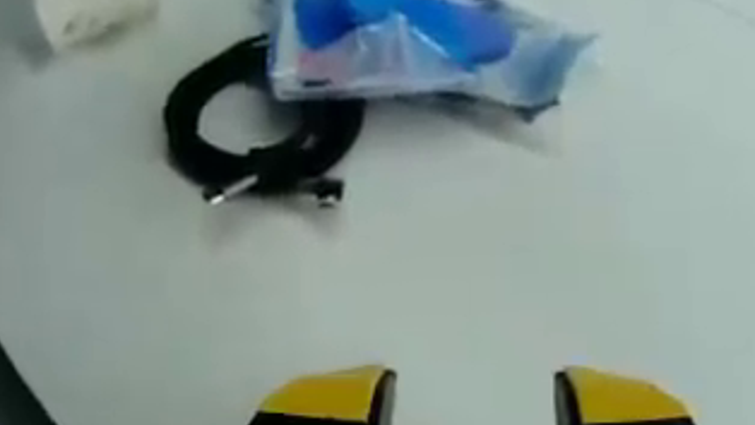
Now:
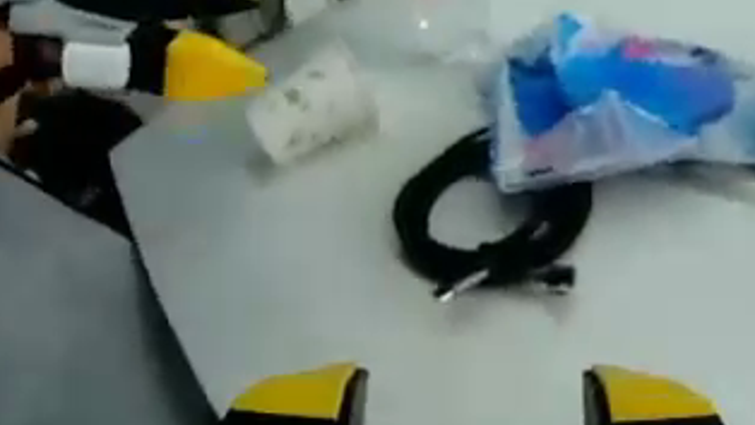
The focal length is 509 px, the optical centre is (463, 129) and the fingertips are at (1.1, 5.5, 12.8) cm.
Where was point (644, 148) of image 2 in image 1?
[422, 75]
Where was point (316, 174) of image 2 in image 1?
[90, 62]
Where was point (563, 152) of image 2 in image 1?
[341, 67]
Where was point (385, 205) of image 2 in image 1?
[157, 100]
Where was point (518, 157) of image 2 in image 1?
[294, 66]
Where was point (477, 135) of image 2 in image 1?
[256, 40]
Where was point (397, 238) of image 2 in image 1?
[166, 136]
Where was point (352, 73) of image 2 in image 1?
out of view
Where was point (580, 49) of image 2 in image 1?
out of view
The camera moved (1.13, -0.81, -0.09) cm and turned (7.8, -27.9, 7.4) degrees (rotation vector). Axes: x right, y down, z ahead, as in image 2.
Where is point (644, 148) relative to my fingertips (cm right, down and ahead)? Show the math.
Match in image 1: (422, 75)
Lens distortion: too large to triangulate
Estimated depth ≈ 22.6 cm
Right of the camera ≈ 8.4 cm
Down from the camera ≈ 0.9 cm
Offset = (right, down, depth) − fingertips = (8.4, 0.9, 22.6) − (1.1, 5.5, 12.8) = (7.3, -4.6, 9.8) cm
Between the fingers? no
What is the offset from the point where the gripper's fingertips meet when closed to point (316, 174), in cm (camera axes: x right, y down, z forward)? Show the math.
Match in image 1: (90, 62)
Lens distortion: too large to triangulate
Estimated depth ≈ 34.0 cm
Right of the camera ≈ -10.2 cm
Down from the camera ≈ 3.1 cm
Offset = (right, down, depth) − fingertips = (-10.2, 3.1, 34.0) − (1.1, 5.5, 12.8) = (-11.3, -2.4, 21.2) cm
Between the fingers? no
